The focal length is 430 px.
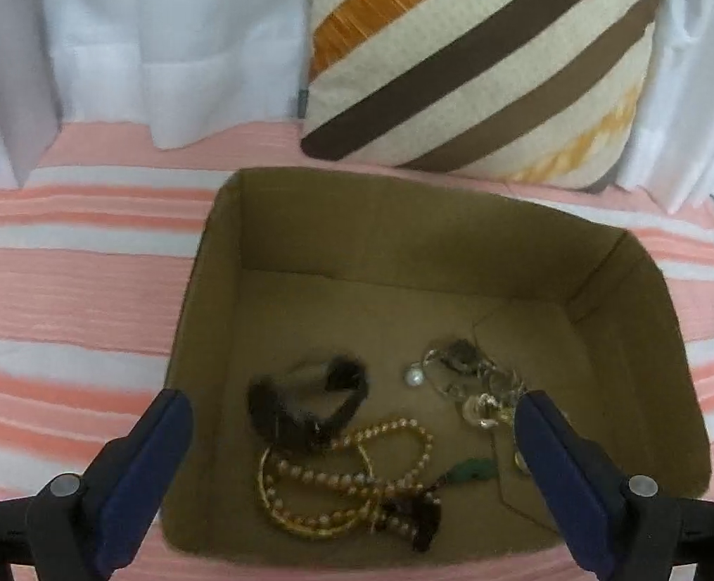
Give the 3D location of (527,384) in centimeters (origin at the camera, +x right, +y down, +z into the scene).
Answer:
(12.2, 6.8, 29.1)

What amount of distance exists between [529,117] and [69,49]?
1.549ft

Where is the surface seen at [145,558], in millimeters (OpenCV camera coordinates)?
(-111, 144, 179)

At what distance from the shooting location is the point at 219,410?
234mm

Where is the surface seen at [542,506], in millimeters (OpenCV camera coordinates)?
(119, 139, 235)

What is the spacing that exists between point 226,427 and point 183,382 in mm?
71

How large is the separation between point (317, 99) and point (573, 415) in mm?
343

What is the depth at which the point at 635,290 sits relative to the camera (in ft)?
0.891

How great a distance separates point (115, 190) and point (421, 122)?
283mm

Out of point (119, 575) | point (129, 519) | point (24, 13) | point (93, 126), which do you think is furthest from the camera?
point (93, 126)

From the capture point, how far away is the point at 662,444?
218mm

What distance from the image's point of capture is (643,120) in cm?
42.4

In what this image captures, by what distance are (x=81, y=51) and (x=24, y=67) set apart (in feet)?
0.233

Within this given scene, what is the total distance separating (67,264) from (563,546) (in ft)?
1.320

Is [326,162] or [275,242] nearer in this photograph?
[275,242]

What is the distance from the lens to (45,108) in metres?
0.332

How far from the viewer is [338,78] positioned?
1.151 ft

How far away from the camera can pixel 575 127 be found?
382mm

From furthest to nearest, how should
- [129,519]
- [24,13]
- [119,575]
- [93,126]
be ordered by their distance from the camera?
[93,126] > [24,13] > [119,575] > [129,519]

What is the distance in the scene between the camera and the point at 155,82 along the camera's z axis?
33.0 centimetres

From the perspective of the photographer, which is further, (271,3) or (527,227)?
(271,3)

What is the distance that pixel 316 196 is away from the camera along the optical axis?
24.8 cm

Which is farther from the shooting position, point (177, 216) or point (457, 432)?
point (177, 216)
